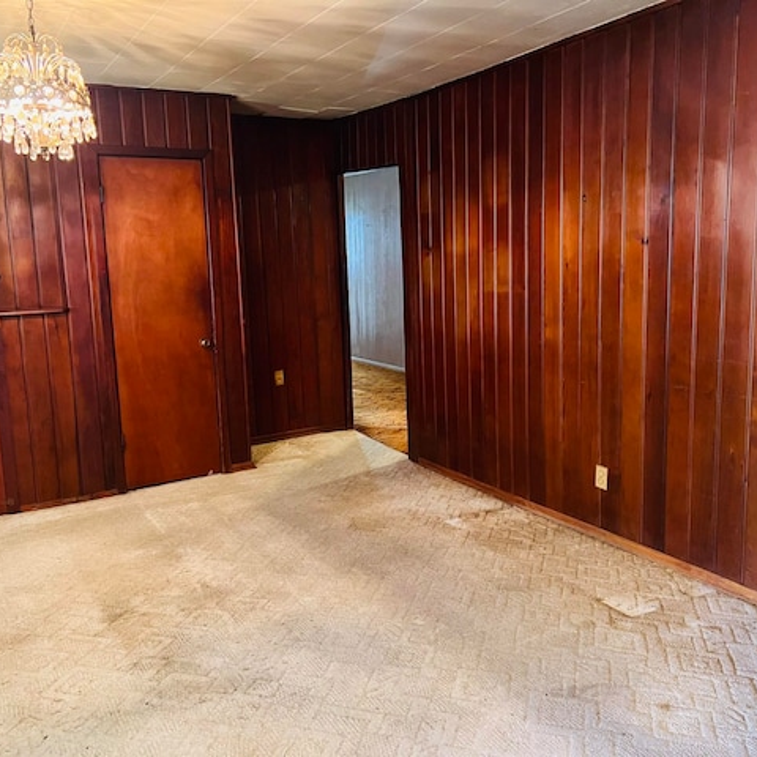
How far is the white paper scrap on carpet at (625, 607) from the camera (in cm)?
285.5
